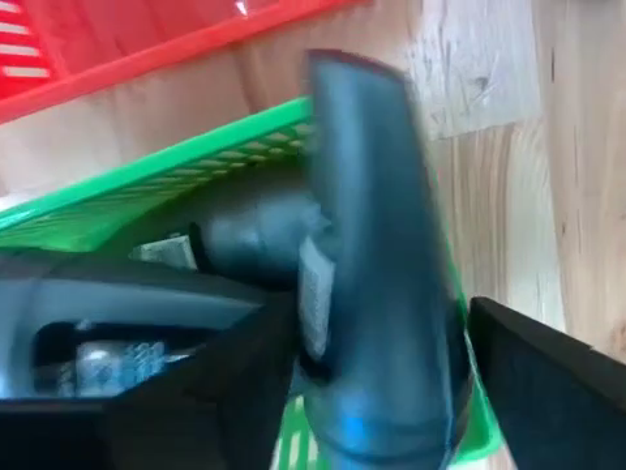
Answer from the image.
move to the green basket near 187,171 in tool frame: Left: 0.052 m, then up: 0.034 m, then forward: 0.015 m
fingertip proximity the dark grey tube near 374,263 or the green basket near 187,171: The dark grey tube
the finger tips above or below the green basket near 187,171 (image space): Below
